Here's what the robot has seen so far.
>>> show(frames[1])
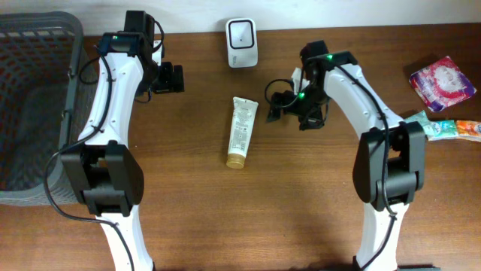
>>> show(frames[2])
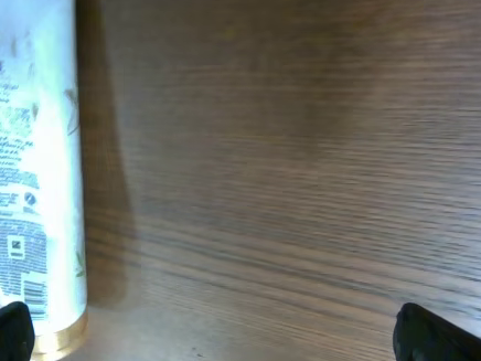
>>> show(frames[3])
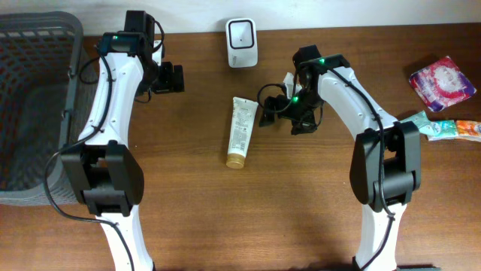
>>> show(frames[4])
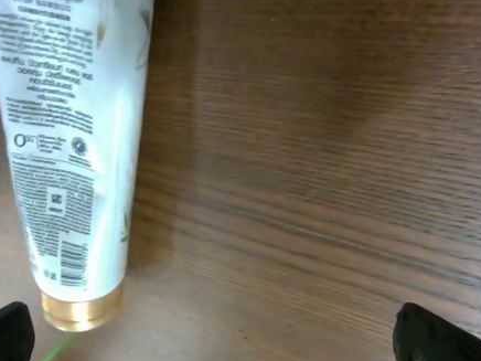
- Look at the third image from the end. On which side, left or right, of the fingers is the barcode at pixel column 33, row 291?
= left
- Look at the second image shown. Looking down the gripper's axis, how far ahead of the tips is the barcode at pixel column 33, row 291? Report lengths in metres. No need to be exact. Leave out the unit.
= 0.08
